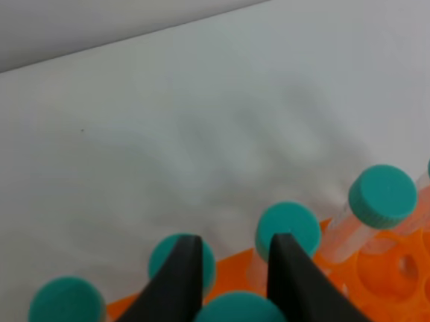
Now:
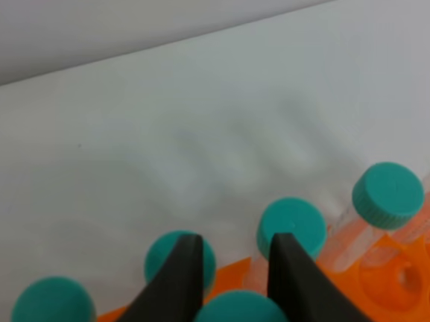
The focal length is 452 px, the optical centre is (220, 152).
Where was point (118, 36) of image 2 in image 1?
[125, 26]
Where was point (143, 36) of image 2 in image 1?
[150, 25]
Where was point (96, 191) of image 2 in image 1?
[106, 182]
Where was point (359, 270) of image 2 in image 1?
[358, 261]
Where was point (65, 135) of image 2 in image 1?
[76, 127]
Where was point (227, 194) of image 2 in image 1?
[232, 184]
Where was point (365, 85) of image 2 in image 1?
[371, 73]
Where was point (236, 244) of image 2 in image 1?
[241, 233]
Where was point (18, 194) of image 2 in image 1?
[32, 186]
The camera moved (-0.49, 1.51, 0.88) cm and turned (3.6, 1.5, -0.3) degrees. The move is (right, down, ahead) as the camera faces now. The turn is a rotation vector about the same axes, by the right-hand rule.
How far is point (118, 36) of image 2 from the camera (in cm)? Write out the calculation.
In image 1: (125, 26)
Lens distortion: small
Corrected for the turn = (125, 26) rotated by (-3.6, -1.5, 0.3) degrees = (115, 55)
Parallax in y = 55 - 36 = 19 px
Pixels from centre = 55 - 152 = -97 px
Depth = (focal length * move down - pixels from centre * move ahead) / parallax = (452 * 1.51 - (-97) * 0.88) / 19 = (682.52 - (-85.36)) / 19 = 767.88 / 19 = 40.4 cm
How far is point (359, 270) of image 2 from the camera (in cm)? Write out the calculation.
In image 1: (358, 261)
Lens distortion: small
Corrected for the turn = (358, 261) rotated by (-3.6, -1.5, 0.3) degrees = (347, 291)
Parallax in y = 291 - 270 = 21 px
Pixels from centre = 291 - 152 = 139 px
Depth = (focal length * move down - pixels from centre * move ahead) / parallax = (452 * 1.51 - 139 * 0.88) / 21 = (682.52 - 122.32) / 21 = 560.2 / 21 = 26.7 cm
